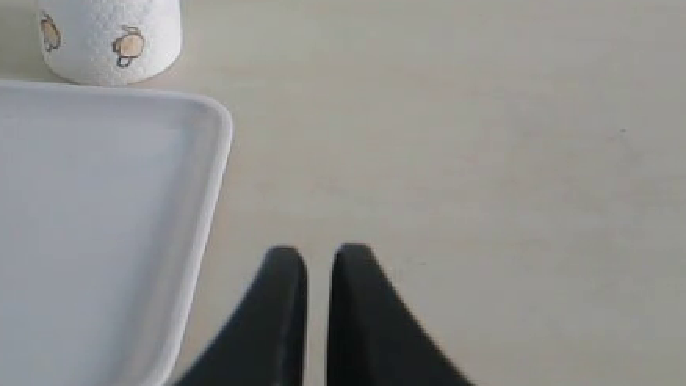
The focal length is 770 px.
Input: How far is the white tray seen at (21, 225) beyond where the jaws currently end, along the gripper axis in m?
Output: 0.212 metres
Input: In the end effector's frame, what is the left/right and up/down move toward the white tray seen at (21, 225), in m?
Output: Left: 0.137 metres and down: 0.108 metres
